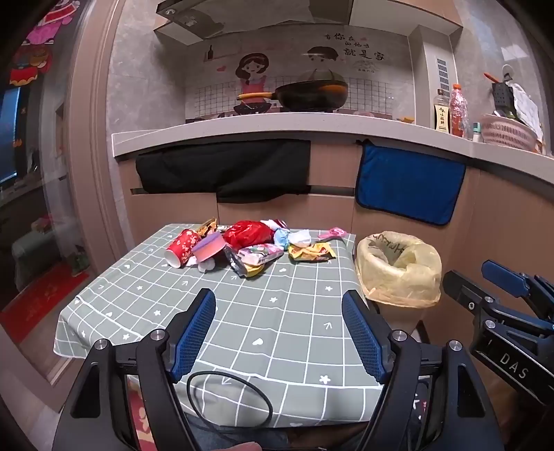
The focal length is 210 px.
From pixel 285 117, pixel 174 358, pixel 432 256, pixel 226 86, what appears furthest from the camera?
pixel 226 86

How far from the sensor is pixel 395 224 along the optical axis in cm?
60.1

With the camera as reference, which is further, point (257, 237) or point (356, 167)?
point (356, 167)

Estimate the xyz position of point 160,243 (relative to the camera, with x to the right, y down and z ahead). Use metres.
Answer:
(-0.349, 0.026, 0.565)

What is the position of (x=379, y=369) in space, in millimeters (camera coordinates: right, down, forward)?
(38, 50, 61)

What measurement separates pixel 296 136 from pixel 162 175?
48.7 cm

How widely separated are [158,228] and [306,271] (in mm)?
667

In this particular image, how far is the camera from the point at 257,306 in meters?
0.348

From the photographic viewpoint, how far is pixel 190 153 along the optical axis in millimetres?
623

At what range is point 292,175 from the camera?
57.8cm

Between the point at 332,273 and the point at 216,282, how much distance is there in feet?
0.799

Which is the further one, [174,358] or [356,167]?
[356,167]

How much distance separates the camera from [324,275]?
43.1 centimetres

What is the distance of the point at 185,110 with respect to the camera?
110.8 centimetres

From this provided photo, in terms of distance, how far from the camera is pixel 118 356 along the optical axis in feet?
0.196

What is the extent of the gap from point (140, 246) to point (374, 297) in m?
0.642

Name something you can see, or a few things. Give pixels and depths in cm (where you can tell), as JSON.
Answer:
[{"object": "grey-green checked cloth counter", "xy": [277, 312], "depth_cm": 33.5}, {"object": "yellow-lined bin", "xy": [398, 267]}]

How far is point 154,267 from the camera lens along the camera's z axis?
1.468 feet
